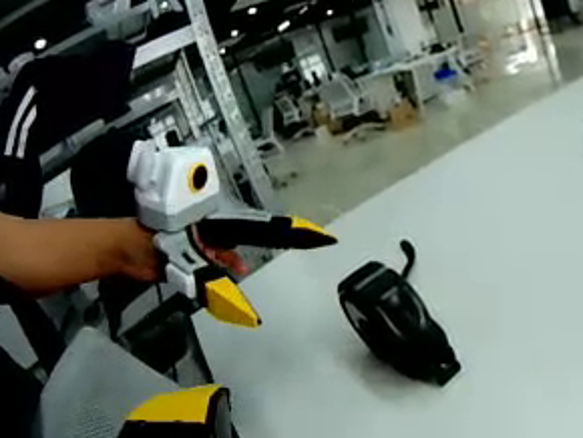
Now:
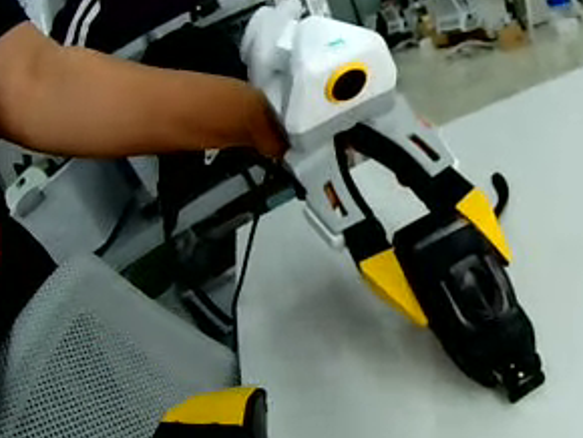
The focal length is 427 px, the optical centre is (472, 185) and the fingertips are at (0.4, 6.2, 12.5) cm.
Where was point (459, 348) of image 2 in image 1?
[394, 355]
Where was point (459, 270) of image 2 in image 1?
[387, 296]
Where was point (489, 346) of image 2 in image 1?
[416, 350]
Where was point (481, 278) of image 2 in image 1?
[403, 300]
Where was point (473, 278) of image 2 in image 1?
[398, 299]
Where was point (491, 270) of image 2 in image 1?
[409, 295]
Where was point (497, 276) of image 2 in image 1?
[414, 299]
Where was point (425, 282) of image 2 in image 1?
[366, 308]
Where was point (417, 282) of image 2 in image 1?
[360, 310]
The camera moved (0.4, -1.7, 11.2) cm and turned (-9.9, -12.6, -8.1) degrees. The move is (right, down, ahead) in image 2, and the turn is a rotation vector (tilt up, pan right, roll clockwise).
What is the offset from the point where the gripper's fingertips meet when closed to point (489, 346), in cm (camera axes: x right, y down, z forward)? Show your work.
Same point in image 1: (416, 350)
Lens distortion: small
Without the rotation = (416, 350) rotated by (9.9, 12.6, 8.1) degrees = (494, 266)
Disparity in y = 266 - 346 = -80 px
Pixels from centre = 266 - 185 = 81 px
Depth = (focal length · move down - pixels from centre · move ahead) / disparity = (427 · (-1.7) - 81 · 11.2) / (-80) = (-725.9 - 907.2) / (-80) = -1633.1 / (-80) = 20.4 cm
Right of the camera ≈ 0.8 cm
Down from the camera ≈ 8.1 cm
Offset = (right, down, depth) - fingertips = (0.8, 8.1, 20.4) - (0.4, 6.2, 12.5) = (0.4, 1.9, 7.9) cm
Would closing now pinch that exact spot? no
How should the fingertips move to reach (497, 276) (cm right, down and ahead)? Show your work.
Same point in image 1: (414, 299)
Lens distortion: small
Without the rotation = (414, 299) rotated by (9.9, 12.6, 8.1) degrees = (499, 220)
Disparity in y = 220 - 276 = -56 px
Pixels from centre = 220 - 185 = 35 px
Depth = (focal length · move down - pixels from centre · move ahead) / disparity = (427 · (-1.7) - 35 · 11.2) / (-56) = (-725.9 - 392) / (-56) = -1117.9 / (-56) = 20.0 cm
Right of the camera = (x - centre x) · depth / focal length = (497 - 472) · 20.0 / 427 = 1.2 cm
Down from the camera = (y - centre y) · depth / focal length = (276 - 185) · 20.0 / 427 = 4.3 cm
Offset = (right, down, depth) - fingertips = (1.2, 4.3, 20.0) - (0.4, 6.2, 12.5) = (0.8, -1.9, 7.5) cm
Would closing now pinch that exact spot? no
